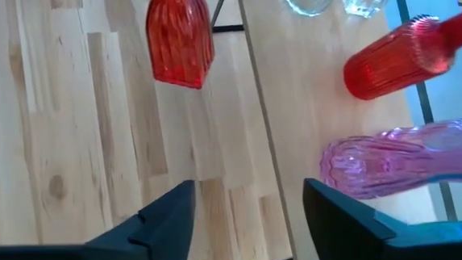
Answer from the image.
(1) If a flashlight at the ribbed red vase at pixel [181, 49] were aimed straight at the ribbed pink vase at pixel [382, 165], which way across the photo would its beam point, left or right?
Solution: right
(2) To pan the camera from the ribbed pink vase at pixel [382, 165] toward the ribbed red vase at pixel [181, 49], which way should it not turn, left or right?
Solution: right
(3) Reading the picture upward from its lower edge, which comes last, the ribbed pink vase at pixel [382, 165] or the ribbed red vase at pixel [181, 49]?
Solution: the ribbed red vase
